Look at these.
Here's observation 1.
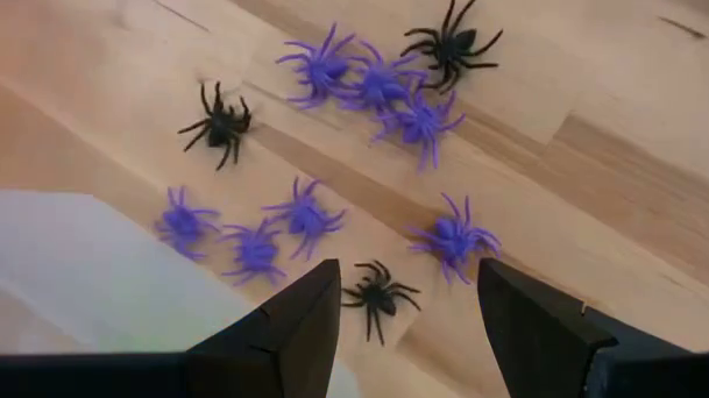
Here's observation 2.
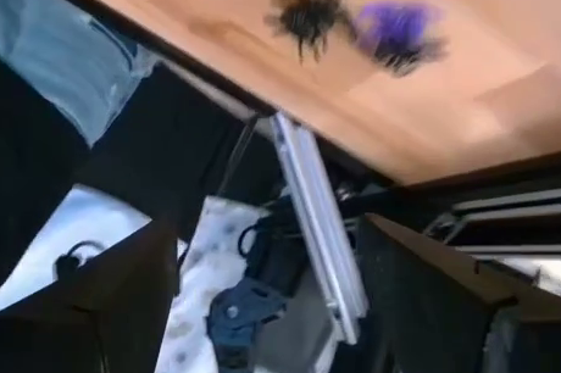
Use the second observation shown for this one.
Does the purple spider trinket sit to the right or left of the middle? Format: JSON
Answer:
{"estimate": "right"}
